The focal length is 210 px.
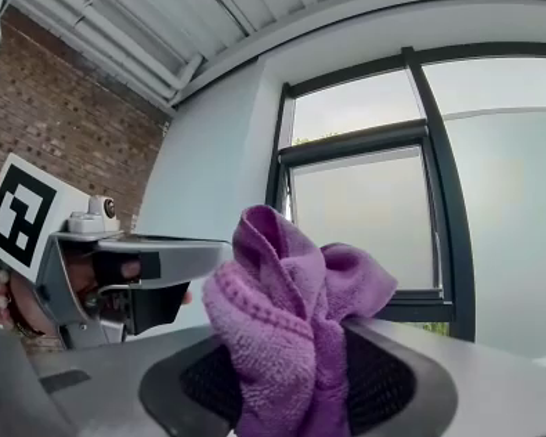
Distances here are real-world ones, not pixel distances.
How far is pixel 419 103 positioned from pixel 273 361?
126.1 centimetres

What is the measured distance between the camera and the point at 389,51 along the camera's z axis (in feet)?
3.29

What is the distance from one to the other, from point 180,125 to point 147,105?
1.239ft

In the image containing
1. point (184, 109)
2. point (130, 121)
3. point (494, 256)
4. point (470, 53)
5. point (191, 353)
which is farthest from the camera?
point (184, 109)

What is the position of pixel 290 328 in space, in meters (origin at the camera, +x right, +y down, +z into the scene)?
(0.006, 0.043, 0.076)

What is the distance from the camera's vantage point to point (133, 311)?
146mm

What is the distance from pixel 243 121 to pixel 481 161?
1235 millimetres

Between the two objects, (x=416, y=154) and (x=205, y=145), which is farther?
(x=205, y=145)

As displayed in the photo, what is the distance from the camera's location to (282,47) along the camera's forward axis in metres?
1.17

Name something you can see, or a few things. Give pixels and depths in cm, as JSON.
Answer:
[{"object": "cloth", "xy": [292, 333], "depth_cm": 7.5}]

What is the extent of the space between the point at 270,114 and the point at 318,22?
66.4cm

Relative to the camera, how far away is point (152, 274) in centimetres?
13.3

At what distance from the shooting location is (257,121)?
1.12 metres

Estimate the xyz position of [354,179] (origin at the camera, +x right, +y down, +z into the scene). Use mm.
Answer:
(448, -218, 1080)

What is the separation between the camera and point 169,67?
145.1cm

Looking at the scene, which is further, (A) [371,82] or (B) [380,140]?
(A) [371,82]

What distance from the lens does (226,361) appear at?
78 mm

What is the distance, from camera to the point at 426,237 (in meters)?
0.85
